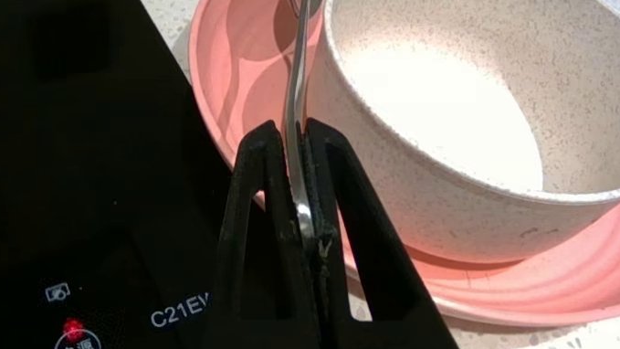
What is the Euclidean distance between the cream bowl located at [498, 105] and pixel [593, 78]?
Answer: Somewhere around 3.7 cm.
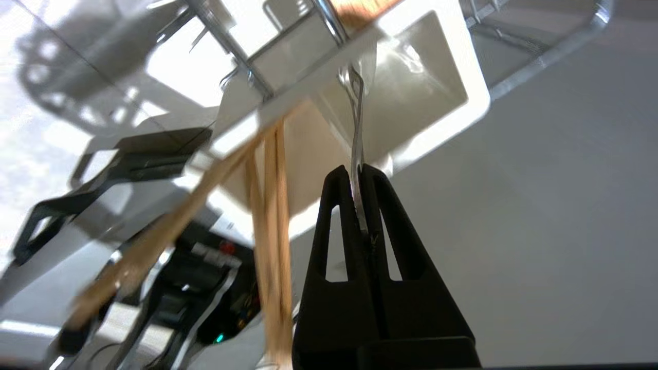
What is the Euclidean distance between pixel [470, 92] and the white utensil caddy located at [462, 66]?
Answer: Somewhere around 1.5 cm.
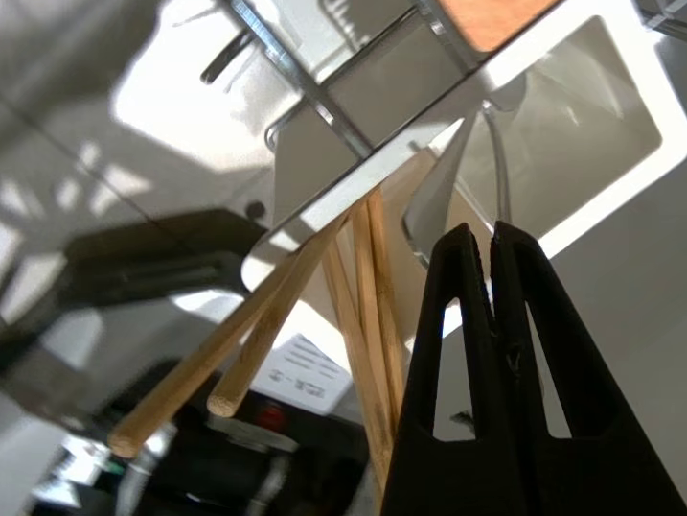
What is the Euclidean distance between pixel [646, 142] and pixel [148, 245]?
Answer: Somewhere around 71.4 cm.
